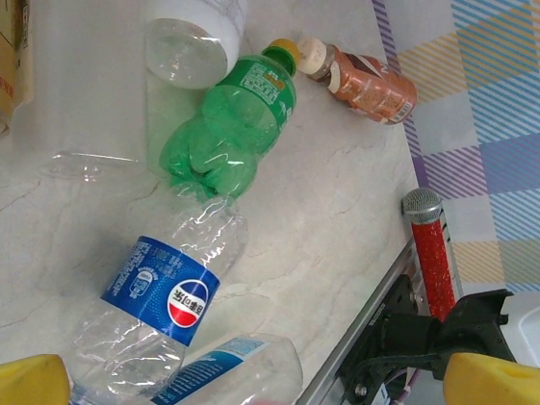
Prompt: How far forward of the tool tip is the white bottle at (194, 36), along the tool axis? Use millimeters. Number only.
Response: 177

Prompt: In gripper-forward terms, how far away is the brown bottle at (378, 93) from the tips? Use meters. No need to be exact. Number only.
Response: 0.36

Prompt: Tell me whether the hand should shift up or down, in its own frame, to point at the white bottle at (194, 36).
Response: up

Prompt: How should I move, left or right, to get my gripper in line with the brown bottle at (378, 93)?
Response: right

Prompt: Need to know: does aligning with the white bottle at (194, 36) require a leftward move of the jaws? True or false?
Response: true

